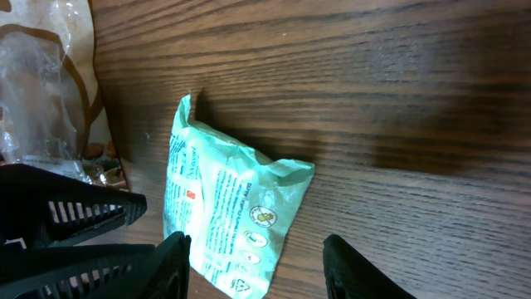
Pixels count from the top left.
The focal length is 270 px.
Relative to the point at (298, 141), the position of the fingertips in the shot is lower.
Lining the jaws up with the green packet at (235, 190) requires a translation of 1.3 cm left and 0.3 cm up.
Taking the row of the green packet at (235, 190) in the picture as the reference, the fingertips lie below it.
